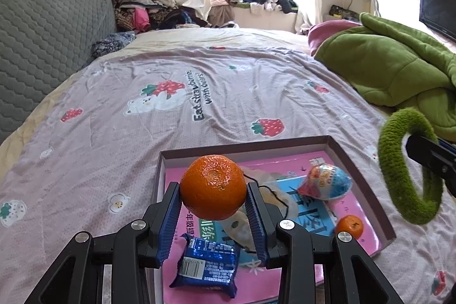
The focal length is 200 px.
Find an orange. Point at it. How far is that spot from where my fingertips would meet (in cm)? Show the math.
Where the fingertips would meet: pixel (214, 188), depth ≈ 13.1 cm
Orange: pixel (211, 186), depth ≈ 10.2 cm
Forward = object depth - fingertip depth = 10.2 - 13.1 = -2.9 cm
Right of the fingertips ≈ -0.1 cm
Down from the fingertips ≈ -0.9 cm
Straight-line distance = sqrt(forward^2 + right^2 + down^2) = sqrt((-2.9)^2 + (-0.1)^2 + (-0.9)^2) = 3.0 cm
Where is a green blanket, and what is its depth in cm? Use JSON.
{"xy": [372, 54], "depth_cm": 46.8}
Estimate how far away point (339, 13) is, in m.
2.122
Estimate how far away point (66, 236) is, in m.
0.185
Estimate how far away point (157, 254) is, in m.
0.066
